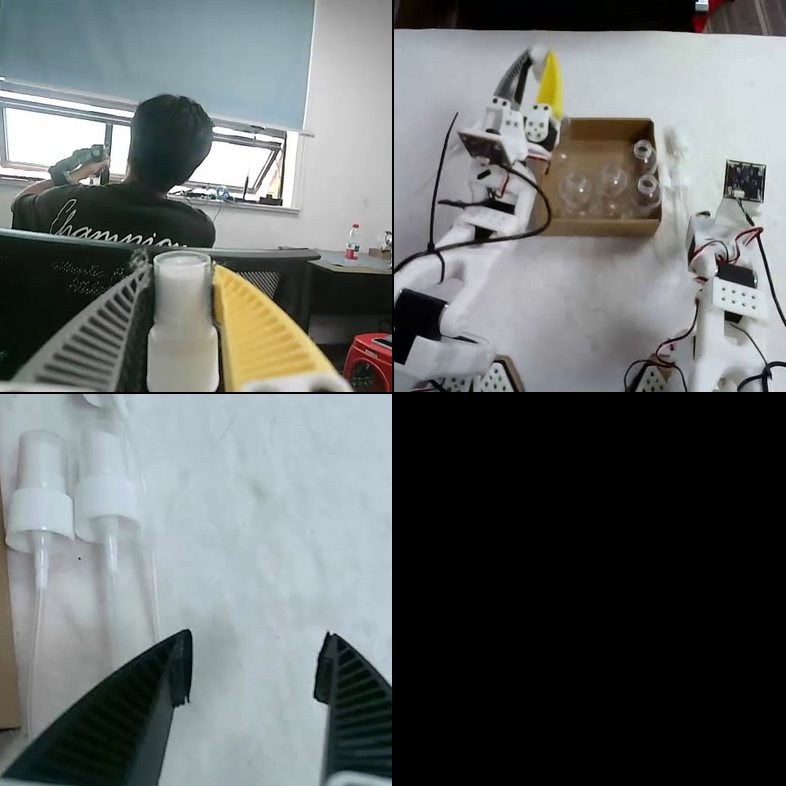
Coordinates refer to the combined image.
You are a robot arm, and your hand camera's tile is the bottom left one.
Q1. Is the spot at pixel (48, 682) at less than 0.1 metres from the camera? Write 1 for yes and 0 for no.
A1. 0

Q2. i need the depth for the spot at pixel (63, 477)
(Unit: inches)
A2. 7.1 inches

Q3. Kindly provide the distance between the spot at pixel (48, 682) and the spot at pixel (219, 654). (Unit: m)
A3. 0.066 metres

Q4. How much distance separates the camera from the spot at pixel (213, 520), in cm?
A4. 18.9 centimetres

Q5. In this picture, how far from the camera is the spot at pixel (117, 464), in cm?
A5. 18.1 centimetres

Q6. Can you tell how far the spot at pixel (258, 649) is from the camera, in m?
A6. 0.177 metres

